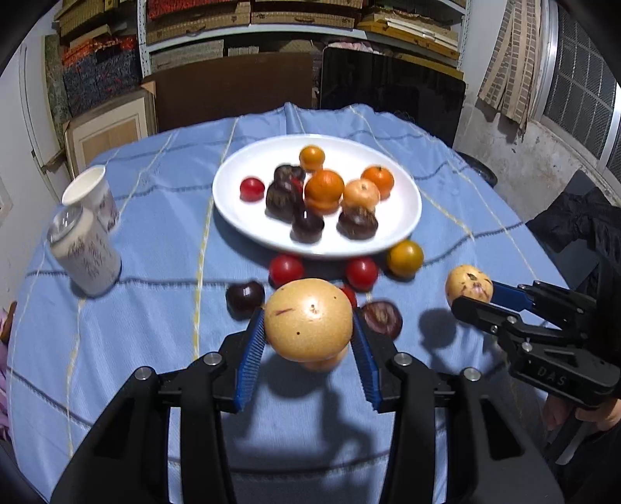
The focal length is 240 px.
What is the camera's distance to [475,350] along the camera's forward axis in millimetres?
167

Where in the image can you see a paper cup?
(91,193)

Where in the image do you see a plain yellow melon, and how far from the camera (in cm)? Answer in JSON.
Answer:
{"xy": [308, 319], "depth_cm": 9.6}

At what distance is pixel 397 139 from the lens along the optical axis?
46.3cm

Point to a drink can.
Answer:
(83,255)

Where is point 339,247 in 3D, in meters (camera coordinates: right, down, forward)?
(0.033, -0.009, 0.241)

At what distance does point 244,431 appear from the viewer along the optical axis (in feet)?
0.442

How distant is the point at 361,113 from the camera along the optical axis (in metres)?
0.508

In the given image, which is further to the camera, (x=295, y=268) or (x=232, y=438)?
(x=295, y=268)

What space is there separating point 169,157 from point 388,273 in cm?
42.6

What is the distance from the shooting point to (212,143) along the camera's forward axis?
0.410m

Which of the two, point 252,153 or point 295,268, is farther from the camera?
point 252,153

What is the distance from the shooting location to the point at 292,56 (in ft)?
2.901

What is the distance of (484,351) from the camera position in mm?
176

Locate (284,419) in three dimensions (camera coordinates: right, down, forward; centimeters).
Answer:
(-1.6, 12.0, 14.4)

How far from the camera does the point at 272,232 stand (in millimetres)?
247

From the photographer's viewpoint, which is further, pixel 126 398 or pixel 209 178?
pixel 209 178

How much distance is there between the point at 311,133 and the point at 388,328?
0.409 meters

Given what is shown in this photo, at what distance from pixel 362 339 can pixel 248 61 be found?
1.291m

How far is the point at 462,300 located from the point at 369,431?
0.118m

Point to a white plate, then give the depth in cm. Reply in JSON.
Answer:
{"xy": [228, 183], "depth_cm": 27.6}
